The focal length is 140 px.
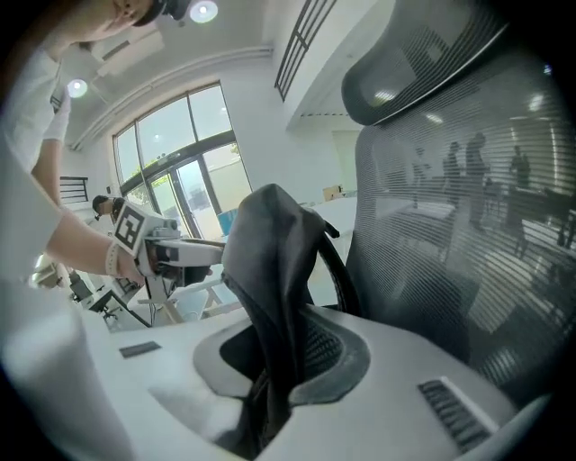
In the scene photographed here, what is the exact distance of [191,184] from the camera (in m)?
2.80

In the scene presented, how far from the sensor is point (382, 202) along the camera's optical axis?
0.24 m

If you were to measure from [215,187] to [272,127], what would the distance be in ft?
6.49

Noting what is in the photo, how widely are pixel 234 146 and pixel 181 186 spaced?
5.363ft

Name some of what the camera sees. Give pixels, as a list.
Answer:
- mesh backrest (467,235)
- bag (269,262)

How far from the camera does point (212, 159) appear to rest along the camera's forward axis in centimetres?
281.8

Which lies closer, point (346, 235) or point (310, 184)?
point (346, 235)

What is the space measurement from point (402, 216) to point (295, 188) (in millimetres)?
3225

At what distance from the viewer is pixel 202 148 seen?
261.5 cm

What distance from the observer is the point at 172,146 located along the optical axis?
93.13 inches

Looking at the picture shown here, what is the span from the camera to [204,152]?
8.775ft

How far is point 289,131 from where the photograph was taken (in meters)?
2.79

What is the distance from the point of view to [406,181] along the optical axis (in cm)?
17.7

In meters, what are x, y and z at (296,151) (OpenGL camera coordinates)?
(0.213, 2.005, -2.977)

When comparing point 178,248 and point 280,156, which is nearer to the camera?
point 178,248

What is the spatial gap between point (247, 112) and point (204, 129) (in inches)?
43.61

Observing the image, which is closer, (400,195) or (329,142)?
(400,195)

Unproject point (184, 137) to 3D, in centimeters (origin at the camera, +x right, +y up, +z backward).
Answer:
(-249.0, 236.5, -240.3)
